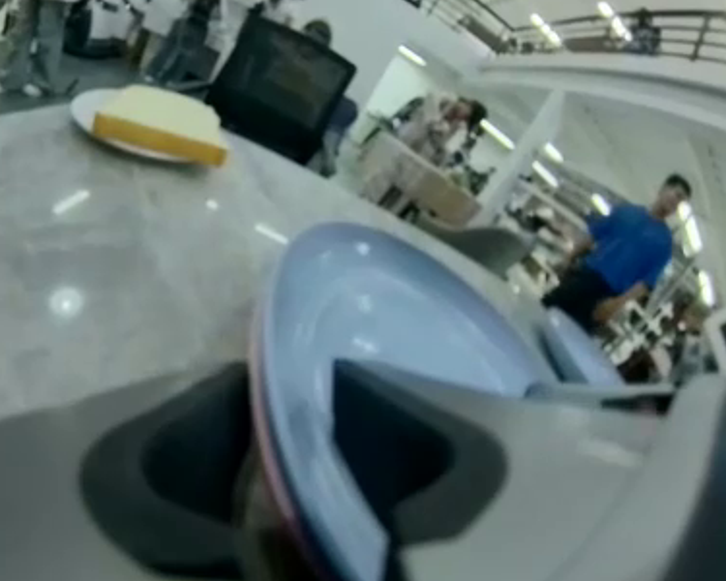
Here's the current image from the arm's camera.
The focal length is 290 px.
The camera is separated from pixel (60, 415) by 65 millimeters.
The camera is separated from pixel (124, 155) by 160 millimeters.
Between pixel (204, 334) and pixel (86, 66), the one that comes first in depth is pixel (204, 334).
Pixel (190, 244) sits 155 millimeters from the camera.
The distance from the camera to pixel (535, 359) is 242 millimeters.
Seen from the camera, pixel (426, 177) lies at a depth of 1639 millimeters.
